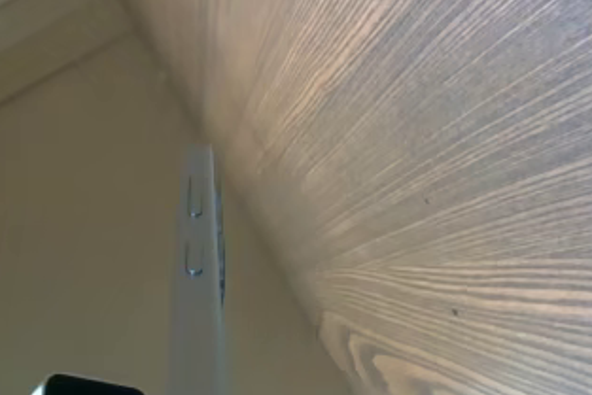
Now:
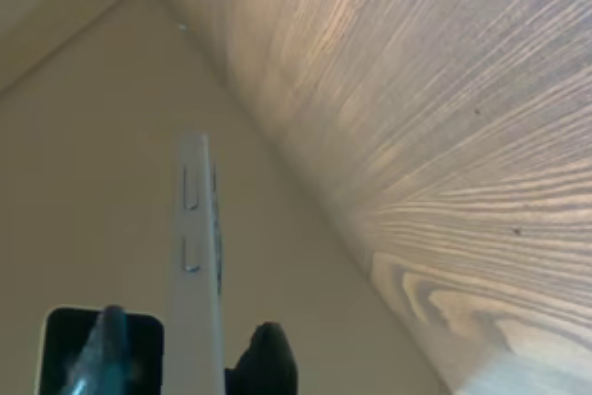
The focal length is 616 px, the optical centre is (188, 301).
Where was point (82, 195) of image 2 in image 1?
[47, 224]
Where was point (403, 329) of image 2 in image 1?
[346, 386]
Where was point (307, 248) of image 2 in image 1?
[261, 299]
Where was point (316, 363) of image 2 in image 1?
out of view
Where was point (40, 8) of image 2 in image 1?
[26, 39]
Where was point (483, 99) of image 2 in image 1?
[432, 191]
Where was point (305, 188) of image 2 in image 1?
[265, 241]
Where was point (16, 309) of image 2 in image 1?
out of view
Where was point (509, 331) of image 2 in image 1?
out of view
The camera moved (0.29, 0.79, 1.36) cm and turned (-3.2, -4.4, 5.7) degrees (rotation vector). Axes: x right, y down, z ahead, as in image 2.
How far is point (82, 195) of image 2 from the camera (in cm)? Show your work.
In image 1: (47, 224)
Lens distortion: small
Corrected for the turn = (47, 224) rotated by (3.2, 4.4, -5.7) degrees = (86, 202)
Parallax in y = 202 − 195 = 7 px, too small to triangulate
Depth ≈ 80.3 cm
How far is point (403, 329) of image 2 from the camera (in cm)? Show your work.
In image 1: (346, 386)
Lens distortion: small
Corrected for the turn = (346, 386) rotated by (3.2, 4.4, -5.7) degrees = (403, 334)
Parallax in y = 334 − 329 = 5 px, too small to triangulate
Depth ≈ 80.3 cm
